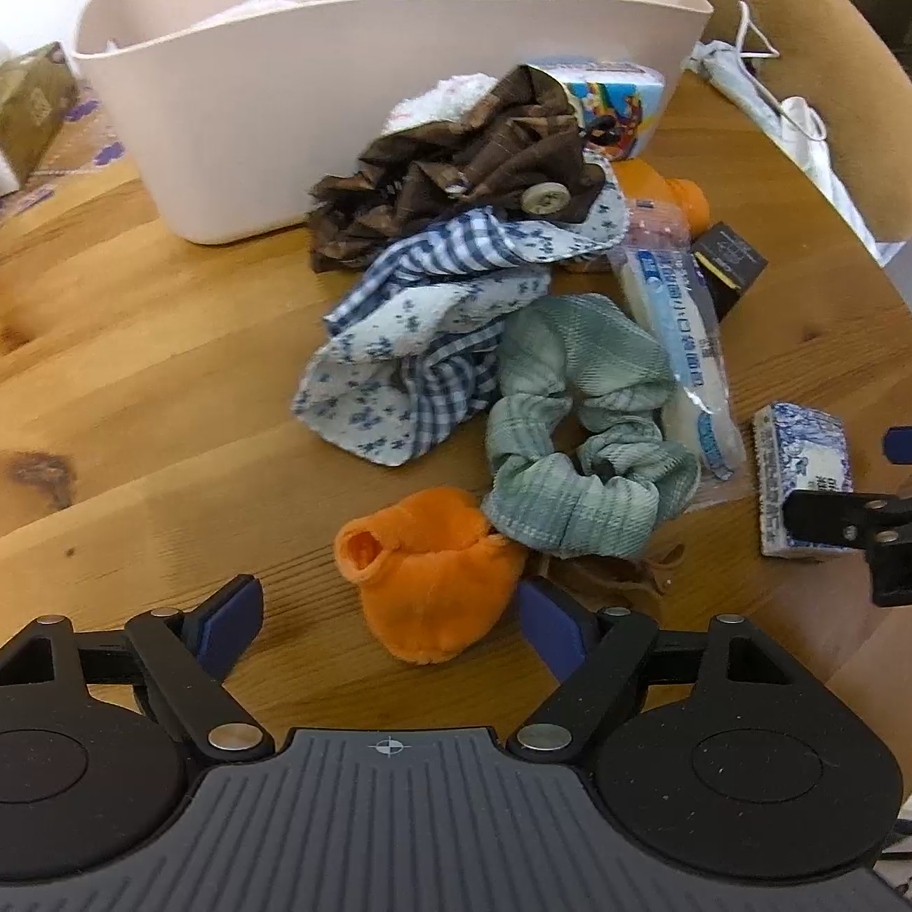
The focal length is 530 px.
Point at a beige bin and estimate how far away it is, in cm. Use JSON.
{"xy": [230, 118], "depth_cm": 15.3}
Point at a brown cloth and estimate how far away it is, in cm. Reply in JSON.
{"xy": [522, 137], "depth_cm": 12.0}
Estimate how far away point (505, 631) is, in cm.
16.8
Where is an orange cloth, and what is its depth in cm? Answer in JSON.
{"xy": [433, 574], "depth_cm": 15.0}
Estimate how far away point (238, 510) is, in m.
0.18
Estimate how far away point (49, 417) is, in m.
0.20
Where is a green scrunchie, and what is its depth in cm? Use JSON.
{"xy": [577, 343], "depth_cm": 16.2}
